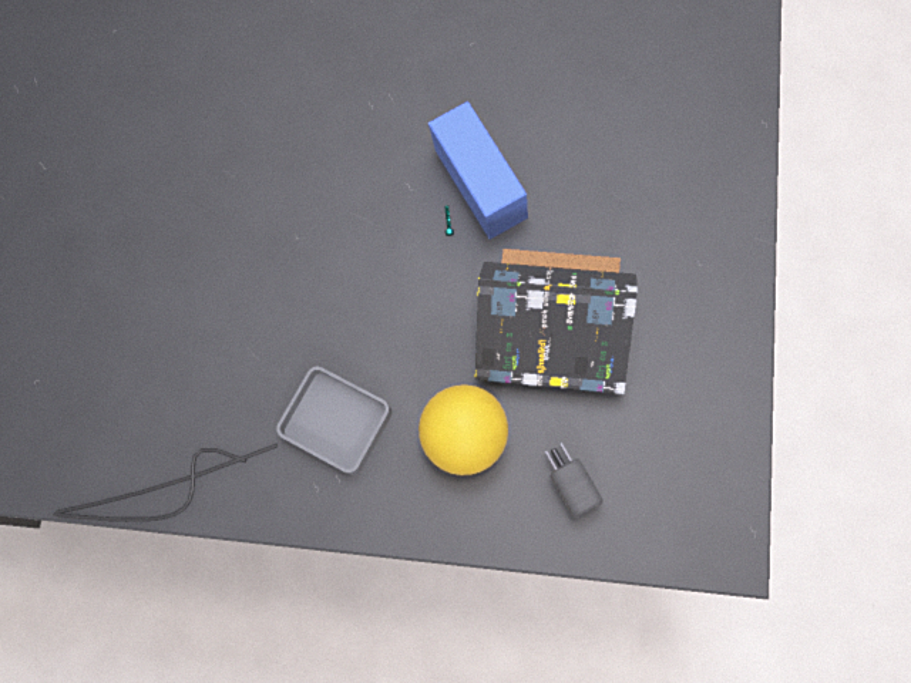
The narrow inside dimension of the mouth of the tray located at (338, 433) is 0.058 m.
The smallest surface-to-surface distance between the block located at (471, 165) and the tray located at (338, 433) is 0.160 m.
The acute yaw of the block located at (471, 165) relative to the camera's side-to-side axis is 61°.
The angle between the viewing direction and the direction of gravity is 16°.
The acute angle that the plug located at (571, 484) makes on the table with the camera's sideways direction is 62°.
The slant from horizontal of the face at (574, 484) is 1°.
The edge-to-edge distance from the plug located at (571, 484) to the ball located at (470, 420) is 0.030 m.
